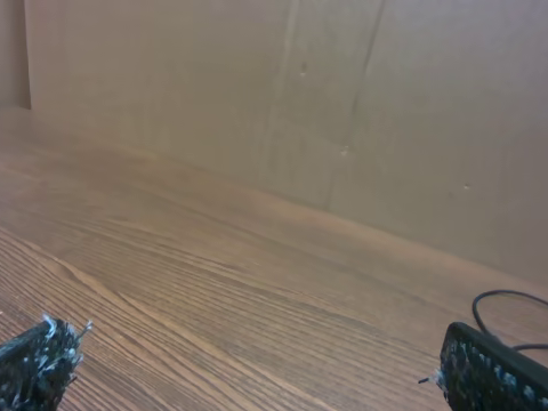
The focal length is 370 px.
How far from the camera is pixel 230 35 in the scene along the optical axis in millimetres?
651

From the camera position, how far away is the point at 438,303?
464mm

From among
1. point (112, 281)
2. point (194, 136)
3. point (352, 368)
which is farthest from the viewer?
point (194, 136)

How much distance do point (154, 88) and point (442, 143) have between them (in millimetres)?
554

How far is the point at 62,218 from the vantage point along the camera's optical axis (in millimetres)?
489

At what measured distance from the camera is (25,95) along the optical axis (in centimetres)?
93.9

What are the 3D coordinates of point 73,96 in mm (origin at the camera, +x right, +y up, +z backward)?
(-476, 259, -861)

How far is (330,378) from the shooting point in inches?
12.93

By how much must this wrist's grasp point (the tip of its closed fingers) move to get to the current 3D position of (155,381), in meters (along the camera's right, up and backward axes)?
(-0.091, -0.107, -0.198)

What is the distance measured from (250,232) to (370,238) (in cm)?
19.5

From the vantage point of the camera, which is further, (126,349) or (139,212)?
(139,212)

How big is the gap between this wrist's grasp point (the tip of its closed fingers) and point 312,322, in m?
0.313

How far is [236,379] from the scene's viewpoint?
0.309 meters

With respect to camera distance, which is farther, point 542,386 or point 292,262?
point 292,262

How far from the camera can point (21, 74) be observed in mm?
935

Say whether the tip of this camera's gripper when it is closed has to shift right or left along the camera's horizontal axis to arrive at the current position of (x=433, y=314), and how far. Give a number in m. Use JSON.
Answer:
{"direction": "right", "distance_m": 0.190}

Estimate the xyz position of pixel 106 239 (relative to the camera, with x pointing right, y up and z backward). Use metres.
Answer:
(-0.212, -0.043, -0.463)

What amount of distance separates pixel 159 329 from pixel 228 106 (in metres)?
0.461

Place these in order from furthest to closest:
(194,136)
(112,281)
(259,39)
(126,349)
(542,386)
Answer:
(194,136), (259,39), (112,281), (126,349), (542,386)

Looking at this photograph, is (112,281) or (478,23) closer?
(112,281)

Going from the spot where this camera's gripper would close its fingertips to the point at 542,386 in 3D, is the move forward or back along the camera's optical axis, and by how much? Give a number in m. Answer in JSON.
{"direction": "back", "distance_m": 0.031}

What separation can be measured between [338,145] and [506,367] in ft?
1.873

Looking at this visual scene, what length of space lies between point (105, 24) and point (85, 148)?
0.267 meters

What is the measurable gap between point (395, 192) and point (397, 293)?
0.645ft

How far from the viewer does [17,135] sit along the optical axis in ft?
2.458

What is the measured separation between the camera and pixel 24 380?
72 millimetres

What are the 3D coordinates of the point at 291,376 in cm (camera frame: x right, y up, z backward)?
(1.5, -14.9, -32.3)
